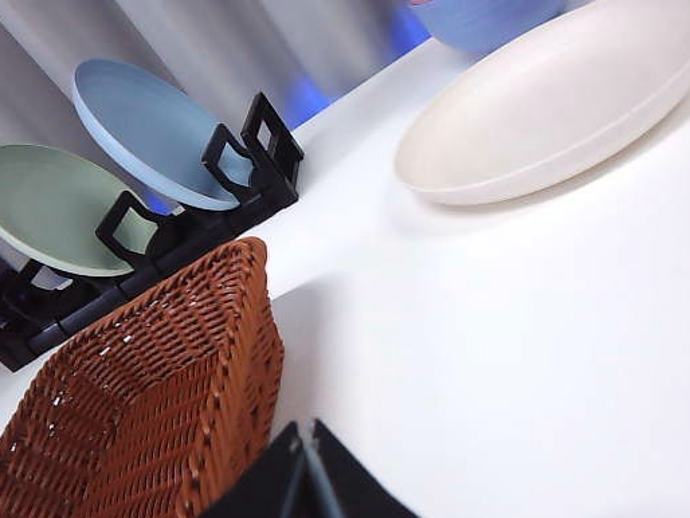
### Teleop here — fingers closer to the cream shallow plate at pixel (552, 99) or the brown woven wicker basket at pixel (134, 418)?
the brown woven wicker basket

